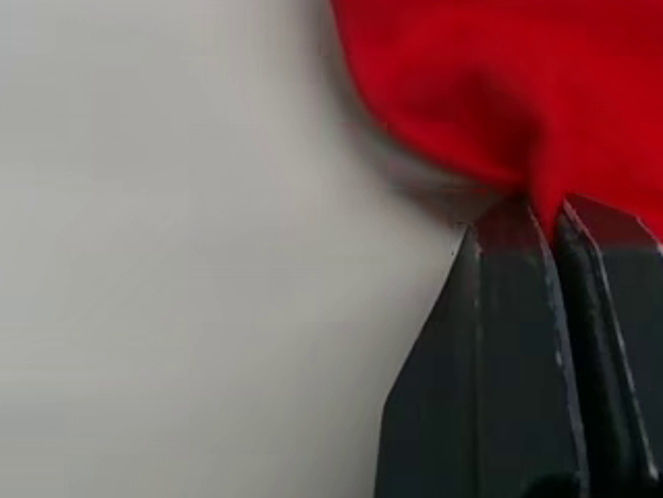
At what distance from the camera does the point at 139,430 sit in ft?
0.290

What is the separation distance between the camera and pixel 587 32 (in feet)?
0.353

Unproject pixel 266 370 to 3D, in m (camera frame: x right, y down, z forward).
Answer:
(-0.007, 0.013, 0.091)

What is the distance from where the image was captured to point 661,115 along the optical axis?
103 millimetres

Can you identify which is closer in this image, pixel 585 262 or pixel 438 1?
pixel 585 262

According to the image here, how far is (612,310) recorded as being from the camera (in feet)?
0.211

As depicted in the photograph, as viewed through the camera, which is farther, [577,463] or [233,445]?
[233,445]

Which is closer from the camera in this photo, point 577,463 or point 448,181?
point 577,463

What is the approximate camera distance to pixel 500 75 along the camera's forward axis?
0.099m

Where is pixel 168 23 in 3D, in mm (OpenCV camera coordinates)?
(-22, -30, 111)

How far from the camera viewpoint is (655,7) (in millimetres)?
108

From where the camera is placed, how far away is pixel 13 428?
3.52 inches

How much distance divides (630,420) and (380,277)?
4.1cm

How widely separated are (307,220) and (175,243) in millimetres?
15

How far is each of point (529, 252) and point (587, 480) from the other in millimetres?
22

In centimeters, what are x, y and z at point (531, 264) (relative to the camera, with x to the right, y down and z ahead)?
(1.7, 0.1, 7.0)

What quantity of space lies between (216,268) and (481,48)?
4.3 cm

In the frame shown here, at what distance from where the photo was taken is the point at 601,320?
0.065m

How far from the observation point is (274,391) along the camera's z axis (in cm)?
9.0

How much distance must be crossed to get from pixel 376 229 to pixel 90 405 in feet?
0.116
